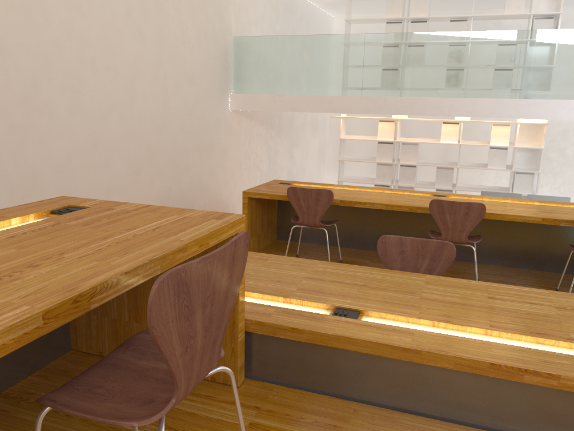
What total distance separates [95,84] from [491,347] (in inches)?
161

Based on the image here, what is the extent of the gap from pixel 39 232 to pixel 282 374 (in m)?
0.93

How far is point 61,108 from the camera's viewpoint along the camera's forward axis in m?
4.19

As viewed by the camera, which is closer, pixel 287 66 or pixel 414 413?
pixel 414 413

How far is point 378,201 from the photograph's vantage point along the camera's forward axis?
4.02 m

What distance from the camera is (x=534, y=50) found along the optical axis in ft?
18.9

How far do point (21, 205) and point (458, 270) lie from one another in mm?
3516

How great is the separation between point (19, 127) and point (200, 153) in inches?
109

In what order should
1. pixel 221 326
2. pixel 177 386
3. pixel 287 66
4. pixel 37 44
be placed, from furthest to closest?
pixel 287 66 → pixel 37 44 → pixel 221 326 → pixel 177 386

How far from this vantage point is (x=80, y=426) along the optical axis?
1539 millimetres

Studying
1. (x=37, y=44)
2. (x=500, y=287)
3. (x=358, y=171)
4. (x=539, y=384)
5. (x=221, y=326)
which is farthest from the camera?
(x=358, y=171)

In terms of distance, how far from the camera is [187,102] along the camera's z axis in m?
6.01

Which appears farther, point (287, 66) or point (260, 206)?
point (287, 66)

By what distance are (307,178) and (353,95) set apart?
14.4 ft

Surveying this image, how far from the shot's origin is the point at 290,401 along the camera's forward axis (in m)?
1.69

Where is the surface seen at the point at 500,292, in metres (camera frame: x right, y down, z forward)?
(0.88, 0.32, 2.09)

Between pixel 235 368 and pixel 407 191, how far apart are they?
10.3ft

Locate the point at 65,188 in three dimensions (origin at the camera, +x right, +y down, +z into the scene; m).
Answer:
(-1.89, -0.23, 4.32)

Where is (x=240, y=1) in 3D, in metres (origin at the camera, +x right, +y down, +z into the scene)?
(-0.65, -2.99, 7.08)

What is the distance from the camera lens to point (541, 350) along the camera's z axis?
1.60 m

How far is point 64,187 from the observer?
4.31 meters

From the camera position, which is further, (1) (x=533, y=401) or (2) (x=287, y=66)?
(2) (x=287, y=66)

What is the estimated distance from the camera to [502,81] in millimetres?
5943
